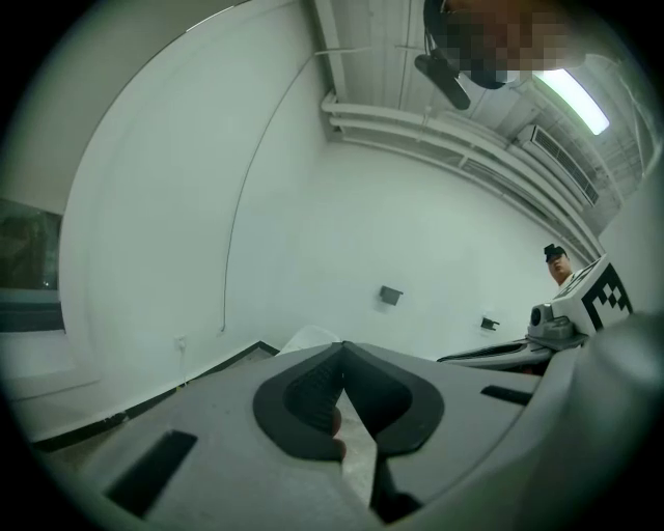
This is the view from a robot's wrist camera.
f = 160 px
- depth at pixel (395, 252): 1.382m
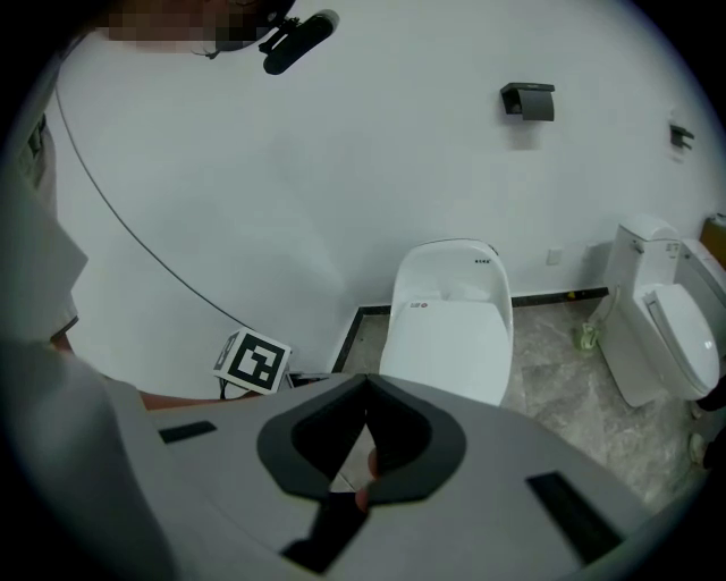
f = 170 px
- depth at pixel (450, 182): 0.584m
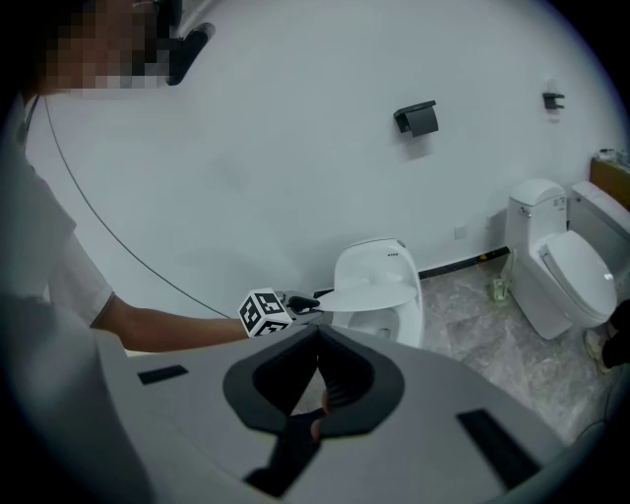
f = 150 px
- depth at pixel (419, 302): 0.503m
